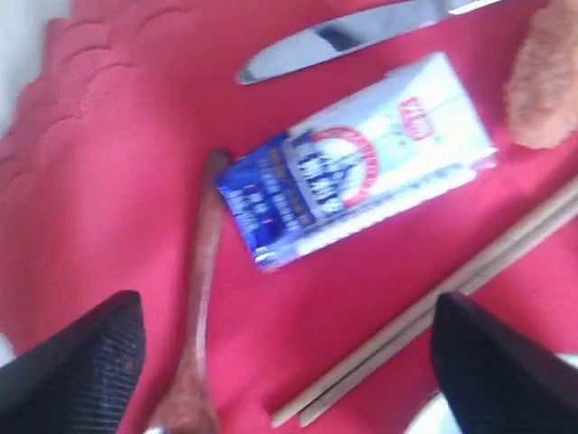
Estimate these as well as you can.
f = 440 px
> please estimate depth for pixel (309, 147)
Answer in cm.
Pixel (309, 147) sits about 17.7 centimeters away.
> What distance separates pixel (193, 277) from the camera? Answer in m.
Depth: 0.228 meters.
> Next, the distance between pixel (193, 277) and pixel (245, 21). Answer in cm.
That's roughly 13.2 centimeters.
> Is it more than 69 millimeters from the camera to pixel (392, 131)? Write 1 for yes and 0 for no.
1
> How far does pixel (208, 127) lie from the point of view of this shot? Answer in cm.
23.0 centimeters from the camera.
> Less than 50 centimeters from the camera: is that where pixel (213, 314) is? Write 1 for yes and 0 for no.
1
